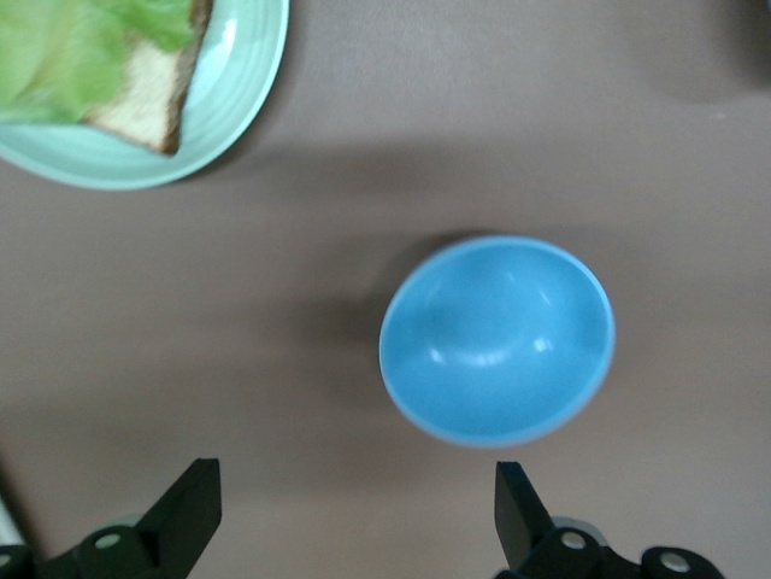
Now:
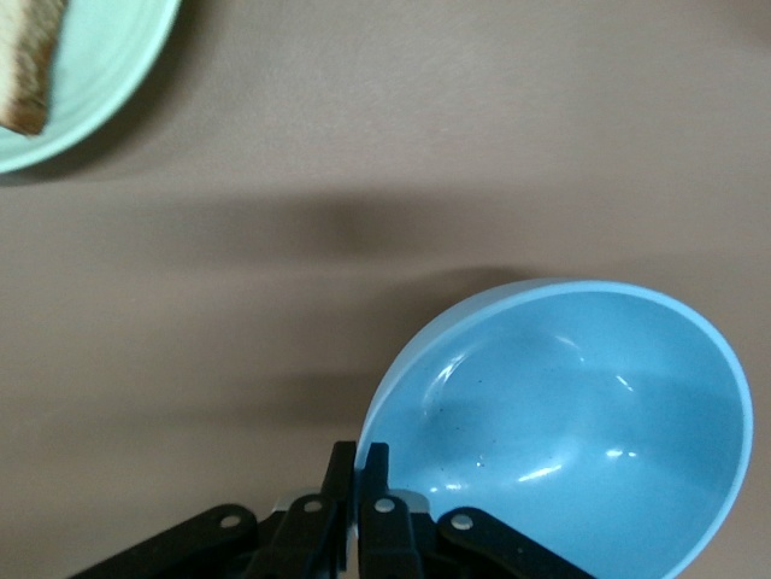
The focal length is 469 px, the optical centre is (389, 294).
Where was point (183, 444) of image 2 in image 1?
[258, 365]
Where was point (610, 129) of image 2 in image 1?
[560, 152]
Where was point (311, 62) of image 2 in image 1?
[354, 105]
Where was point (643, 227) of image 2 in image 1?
[583, 220]
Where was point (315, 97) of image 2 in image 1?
[356, 128]
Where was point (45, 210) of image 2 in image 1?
[170, 203]
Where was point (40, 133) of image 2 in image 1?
[176, 154]
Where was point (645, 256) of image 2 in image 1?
[583, 240]
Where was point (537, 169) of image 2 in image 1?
[509, 179]
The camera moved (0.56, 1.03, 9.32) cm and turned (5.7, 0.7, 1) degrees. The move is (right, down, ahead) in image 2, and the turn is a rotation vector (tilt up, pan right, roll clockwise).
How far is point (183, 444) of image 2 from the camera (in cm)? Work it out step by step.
Match in image 1: (258, 365)
Lens distortion: small
Corrected for the turn = (258, 365) rotated by (-5.7, -0.7, -1) degrees = (251, 416)
Parallax in x = 251 - 183 = 68 px
Pixels from centre = 251 - 389 = -138 px
Depth = (focal length * move right - pixels from centre * move ahead) / parallax = (469 * 0.56 - (-138) * 9.32) / 68 = (262.64 - (-1286.16)) / 68 = 1548.8 / 68 = 22.8 cm
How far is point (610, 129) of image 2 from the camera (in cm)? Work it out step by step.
Match in image 1: (560, 152)
Lens distortion: small
Corrected for the turn = (560, 152) rotated by (-5.7, -0.7, -1) degrees = (547, 199)
Parallax in y = 199 - 129 = 70 px
Pixels from centre = 199 - 294 = -95 px
Depth = (focal length * move down - pixels from centre * move ahead) / parallax = (469 * 1.03 - (-95) * 9.32) / 70 = (483.07 - (-885.4)) / 70 = 1368.47 / 70 = 19.5 cm
